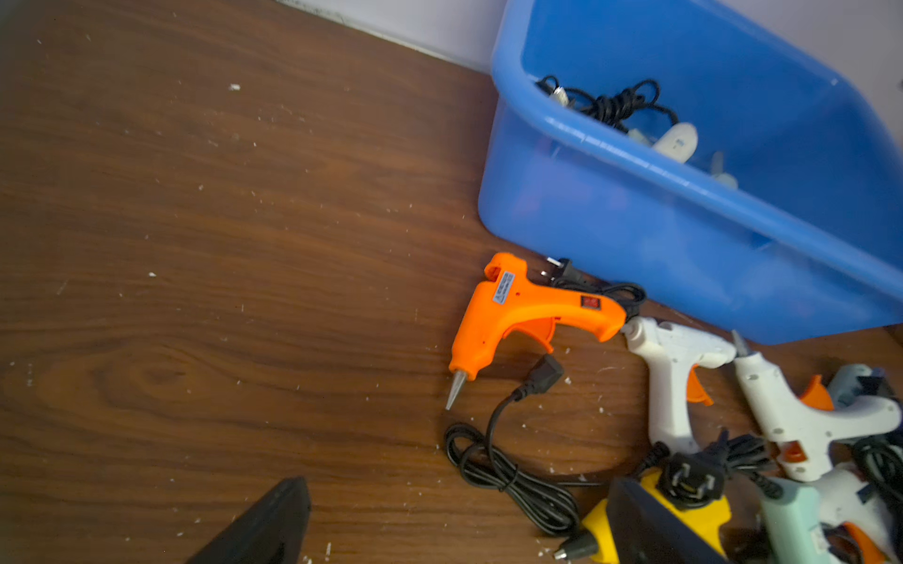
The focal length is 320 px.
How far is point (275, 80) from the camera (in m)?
0.29
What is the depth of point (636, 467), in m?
0.23
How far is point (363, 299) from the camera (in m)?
0.23
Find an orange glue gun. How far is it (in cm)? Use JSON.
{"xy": [512, 304], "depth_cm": 22.8}
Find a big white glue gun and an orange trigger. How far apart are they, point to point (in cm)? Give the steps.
Big white glue gun: pixel (675, 347), depth ~ 26.6 cm
Orange trigger: pixel (697, 396), depth ~ 26.4 cm
Gap across the image ~ 4.1 cm
Depth gap = 26.6 - 26.4 = 0.2 cm
Total distance = sqrt(gap across the image**2 + depth gap**2) = sqrt(4.1**2 + 0.2**2) = 4.1 cm
